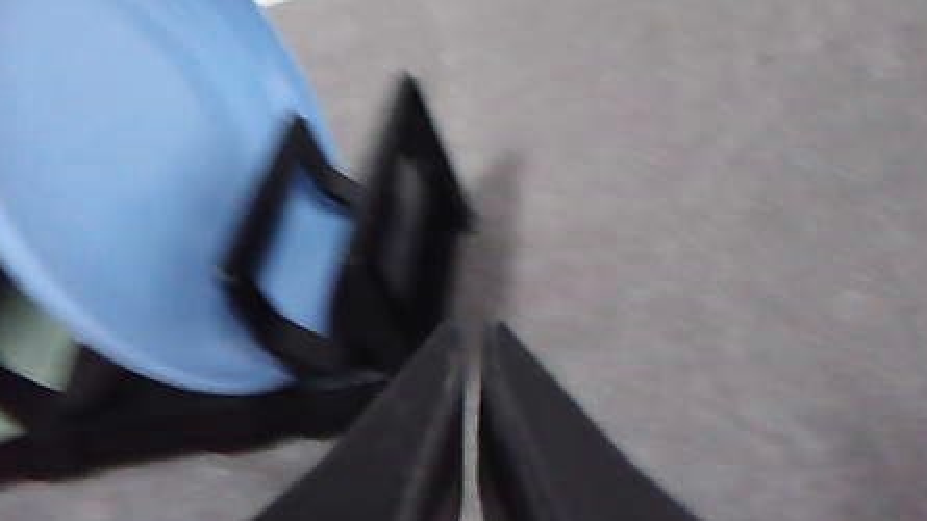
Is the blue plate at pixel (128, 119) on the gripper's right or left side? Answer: Left
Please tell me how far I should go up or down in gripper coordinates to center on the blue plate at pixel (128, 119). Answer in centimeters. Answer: Down 5.2 cm
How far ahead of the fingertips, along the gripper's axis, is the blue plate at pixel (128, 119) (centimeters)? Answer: 22.5 cm
